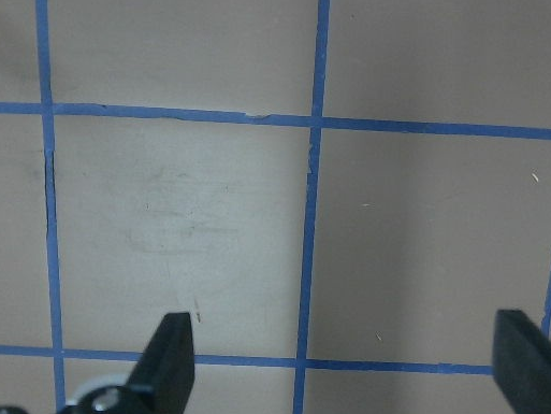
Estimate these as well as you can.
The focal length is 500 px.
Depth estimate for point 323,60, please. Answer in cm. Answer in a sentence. In camera coordinates, point 323,60 has a depth of 43.7 cm.
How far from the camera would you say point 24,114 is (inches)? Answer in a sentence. From where the picture was taken, point 24,114 is about 18.1 in away.
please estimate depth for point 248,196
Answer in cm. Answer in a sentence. The range from the camera to point 248,196 is 46.8 cm.
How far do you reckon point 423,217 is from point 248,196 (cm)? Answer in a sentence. The 3D distance between point 423,217 and point 248,196 comes to 16.5 cm.
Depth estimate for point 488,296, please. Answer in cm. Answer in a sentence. The camera sees point 488,296 at a depth of 48.0 cm.
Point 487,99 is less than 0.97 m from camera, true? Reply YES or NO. YES
